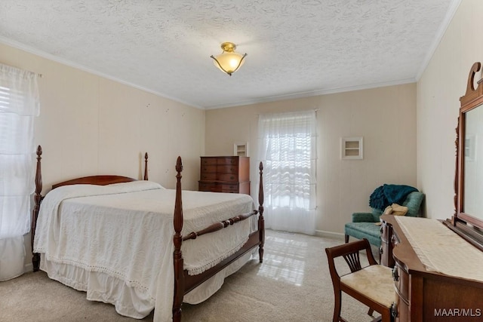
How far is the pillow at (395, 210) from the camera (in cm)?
309.8
